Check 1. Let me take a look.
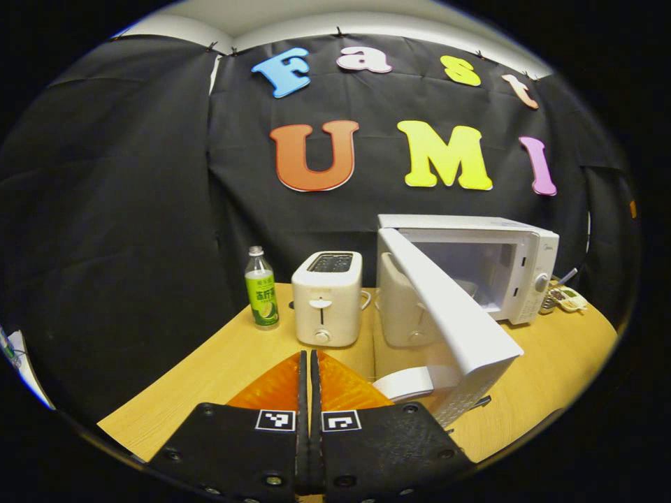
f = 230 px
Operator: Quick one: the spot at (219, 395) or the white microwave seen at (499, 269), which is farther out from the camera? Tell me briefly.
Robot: I think the white microwave seen at (499, 269).
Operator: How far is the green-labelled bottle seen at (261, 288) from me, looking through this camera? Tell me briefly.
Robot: 40.9 centimeters, roughly.
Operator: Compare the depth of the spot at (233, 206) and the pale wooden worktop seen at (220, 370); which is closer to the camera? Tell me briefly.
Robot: Closer: the pale wooden worktop seen at (220, 370)
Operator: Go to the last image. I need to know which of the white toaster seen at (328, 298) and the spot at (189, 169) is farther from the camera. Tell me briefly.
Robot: The spot at (189, 169) is further away.
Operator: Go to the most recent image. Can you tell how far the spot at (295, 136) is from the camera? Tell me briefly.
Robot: Roughly 65.4 centimeters from the viewpoint.
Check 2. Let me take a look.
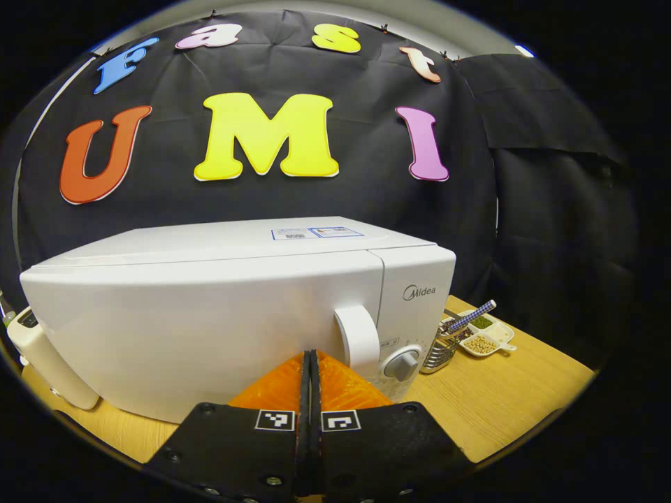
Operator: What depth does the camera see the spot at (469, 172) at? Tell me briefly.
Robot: The spot at (469, 172) sits about 64.8 centimeters away.
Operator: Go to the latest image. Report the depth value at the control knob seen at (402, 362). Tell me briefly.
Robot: The control knob seen at (402, 362) sits about 16.0 centimeters away.
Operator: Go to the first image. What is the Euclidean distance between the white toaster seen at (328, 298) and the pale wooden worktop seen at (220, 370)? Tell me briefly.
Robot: About 24.1 centimeters apart.
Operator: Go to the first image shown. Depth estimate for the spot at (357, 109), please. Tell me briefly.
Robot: Somewhere near 63.4 centimeters.
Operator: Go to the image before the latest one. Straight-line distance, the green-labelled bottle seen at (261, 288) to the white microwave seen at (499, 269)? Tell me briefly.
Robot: I get 51.4 centimeters.
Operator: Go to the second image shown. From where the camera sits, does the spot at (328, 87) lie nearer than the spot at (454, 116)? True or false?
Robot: True.
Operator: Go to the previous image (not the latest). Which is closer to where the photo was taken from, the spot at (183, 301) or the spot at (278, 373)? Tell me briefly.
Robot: The spot at (278, 373) is closer to the camera.
